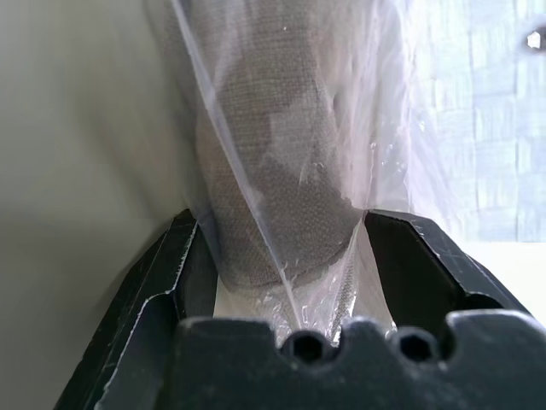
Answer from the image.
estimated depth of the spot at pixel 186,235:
76 mm
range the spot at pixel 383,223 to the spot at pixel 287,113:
38 mm
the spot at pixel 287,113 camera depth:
79 mm
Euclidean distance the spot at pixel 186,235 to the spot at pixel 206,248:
8 mm
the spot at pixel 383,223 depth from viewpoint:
88 mm
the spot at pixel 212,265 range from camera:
88 mm
